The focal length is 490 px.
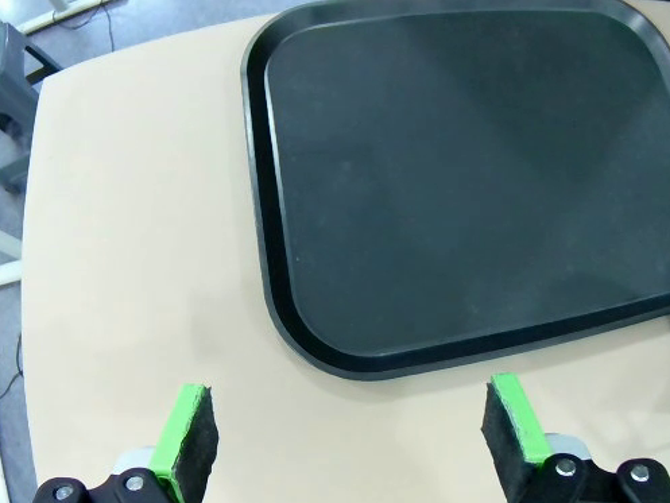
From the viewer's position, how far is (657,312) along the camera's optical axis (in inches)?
10.08

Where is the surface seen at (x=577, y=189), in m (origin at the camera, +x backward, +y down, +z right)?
(-0.289, -0.041, 0.157)

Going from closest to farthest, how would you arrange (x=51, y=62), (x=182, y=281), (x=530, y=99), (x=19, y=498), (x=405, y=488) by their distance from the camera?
1. (x=405, y=488)
2. (x=182, y=281)
3. (x=530, y=99)
4. (x=19, y=498)
5. (x=51, y=62)

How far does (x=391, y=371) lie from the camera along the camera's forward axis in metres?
0.255

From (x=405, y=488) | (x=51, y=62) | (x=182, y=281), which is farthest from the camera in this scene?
(x=51, y=62)

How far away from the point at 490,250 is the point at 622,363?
0.368 ft

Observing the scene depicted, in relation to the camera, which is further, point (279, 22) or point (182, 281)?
point (279, 22)

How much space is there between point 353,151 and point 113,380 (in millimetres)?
205

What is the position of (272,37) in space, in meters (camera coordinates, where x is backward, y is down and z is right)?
(-0.322, -0.152, -0.045)

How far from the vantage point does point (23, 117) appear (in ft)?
3.421

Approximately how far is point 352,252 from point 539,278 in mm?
114

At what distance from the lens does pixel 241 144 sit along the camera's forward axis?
308 millimetres

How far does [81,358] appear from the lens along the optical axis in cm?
27.3

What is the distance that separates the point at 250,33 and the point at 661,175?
0.316 meters

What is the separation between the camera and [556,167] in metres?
0.294

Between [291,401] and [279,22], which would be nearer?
[291,401]

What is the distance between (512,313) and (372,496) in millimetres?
132

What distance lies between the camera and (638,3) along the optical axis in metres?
0.341

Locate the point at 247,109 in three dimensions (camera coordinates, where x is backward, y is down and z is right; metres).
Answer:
(-0.299, -0.090, -0.056)

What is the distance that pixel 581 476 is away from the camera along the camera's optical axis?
81 mm

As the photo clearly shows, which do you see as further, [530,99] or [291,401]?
[530,99]

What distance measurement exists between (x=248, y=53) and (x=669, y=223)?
312 mm

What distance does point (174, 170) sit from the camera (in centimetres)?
30.4
